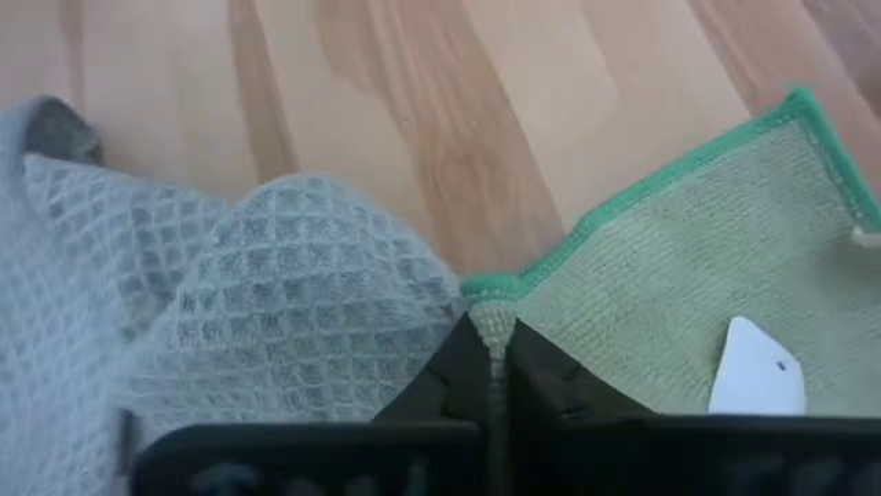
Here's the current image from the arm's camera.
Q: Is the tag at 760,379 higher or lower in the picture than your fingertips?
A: Lower.
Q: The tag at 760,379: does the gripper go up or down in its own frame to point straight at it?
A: Down.
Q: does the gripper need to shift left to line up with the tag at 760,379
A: Nope.
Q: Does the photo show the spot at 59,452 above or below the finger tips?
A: Below.
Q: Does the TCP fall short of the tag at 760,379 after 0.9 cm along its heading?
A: Yep.
